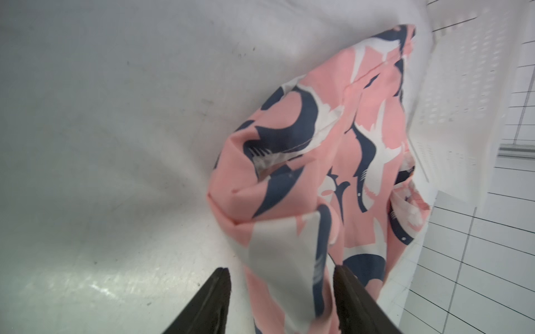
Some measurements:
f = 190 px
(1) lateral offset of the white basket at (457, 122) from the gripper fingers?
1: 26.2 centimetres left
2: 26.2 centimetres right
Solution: 2
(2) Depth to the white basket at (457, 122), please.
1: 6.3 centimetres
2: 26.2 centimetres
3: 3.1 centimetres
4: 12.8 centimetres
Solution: 2
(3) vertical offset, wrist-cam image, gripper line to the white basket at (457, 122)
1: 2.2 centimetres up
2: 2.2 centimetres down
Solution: 1
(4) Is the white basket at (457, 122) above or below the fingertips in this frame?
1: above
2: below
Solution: 1
